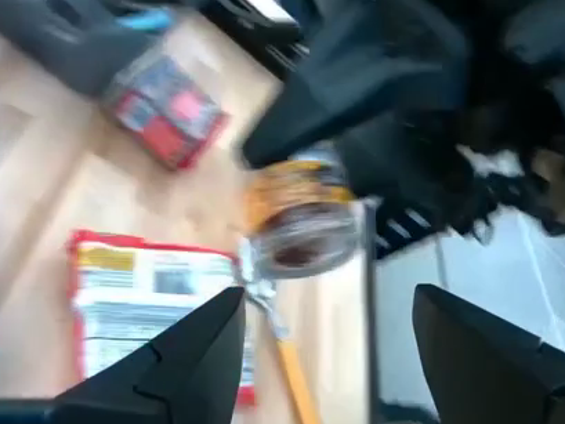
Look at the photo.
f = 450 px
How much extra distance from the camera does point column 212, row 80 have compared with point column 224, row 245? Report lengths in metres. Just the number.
0.104

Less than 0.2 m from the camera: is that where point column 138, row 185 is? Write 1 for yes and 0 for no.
0

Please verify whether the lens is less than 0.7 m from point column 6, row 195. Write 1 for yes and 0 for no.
1

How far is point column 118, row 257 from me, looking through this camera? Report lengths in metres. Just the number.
0.282

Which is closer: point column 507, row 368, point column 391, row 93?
point column 507, row 368

